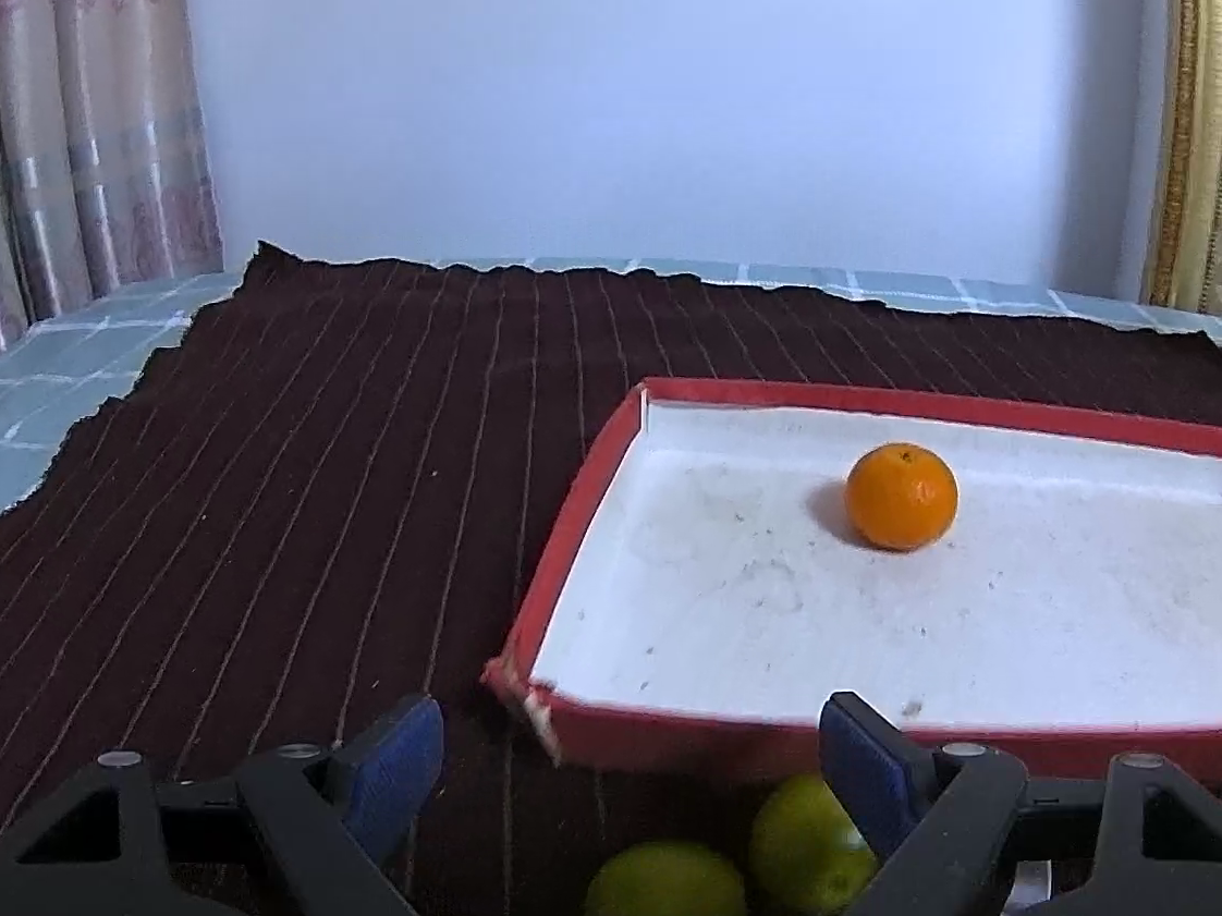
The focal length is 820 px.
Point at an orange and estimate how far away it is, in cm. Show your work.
Location: (897, 488)
Endpoints: (901, 442), (901, 550)
Size in pixels = 550 - 442 = 108 px
True size ≈ 4.0 cm
Distance = focal length * true size / size in pixels = 820 * 4.0 / 108 = 30.4 cm
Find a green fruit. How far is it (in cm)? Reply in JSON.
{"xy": [661, 886], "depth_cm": 15.4}
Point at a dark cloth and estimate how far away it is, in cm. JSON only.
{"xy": [304, 527], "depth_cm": 31.5}
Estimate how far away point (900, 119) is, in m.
0.766
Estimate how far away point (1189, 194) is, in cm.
61.0
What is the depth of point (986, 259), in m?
0.819
